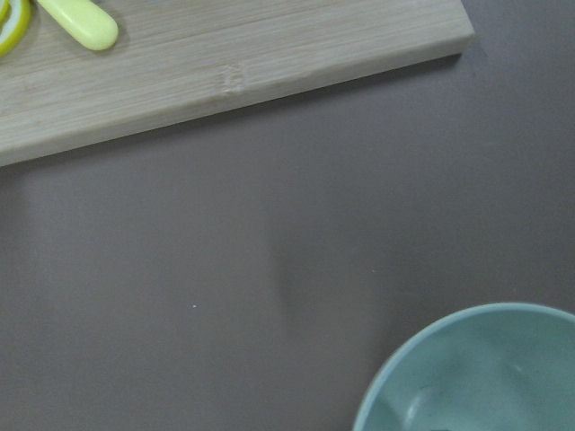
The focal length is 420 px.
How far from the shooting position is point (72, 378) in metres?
0.209

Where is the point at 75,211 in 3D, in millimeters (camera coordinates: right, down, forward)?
(-116, -4, 227)

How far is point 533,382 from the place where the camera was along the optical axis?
7.95 inches

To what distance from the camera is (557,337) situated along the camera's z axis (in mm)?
181

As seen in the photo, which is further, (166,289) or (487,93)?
(487,93)

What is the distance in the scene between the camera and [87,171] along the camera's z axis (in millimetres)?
232

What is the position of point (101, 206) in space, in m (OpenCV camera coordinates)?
(-0.102, -0.006, 0.228)

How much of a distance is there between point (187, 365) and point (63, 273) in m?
0.082

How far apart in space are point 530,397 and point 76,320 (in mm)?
231

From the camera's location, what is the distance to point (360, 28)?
0.240 meters

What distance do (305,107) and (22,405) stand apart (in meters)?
0.216

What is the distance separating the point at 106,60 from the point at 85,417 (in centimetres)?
18.7

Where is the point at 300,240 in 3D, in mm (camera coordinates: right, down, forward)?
(7, 12, 228)

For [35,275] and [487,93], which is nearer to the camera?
[35,275]

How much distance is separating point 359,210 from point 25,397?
0.642 feet

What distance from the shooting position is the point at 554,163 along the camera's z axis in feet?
0.795

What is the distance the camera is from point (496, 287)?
0.740ft

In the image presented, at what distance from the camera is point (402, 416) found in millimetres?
206

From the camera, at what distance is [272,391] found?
0.210 m

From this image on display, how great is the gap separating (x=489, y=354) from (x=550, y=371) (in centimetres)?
2.7

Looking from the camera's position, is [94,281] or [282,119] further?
[282,119]
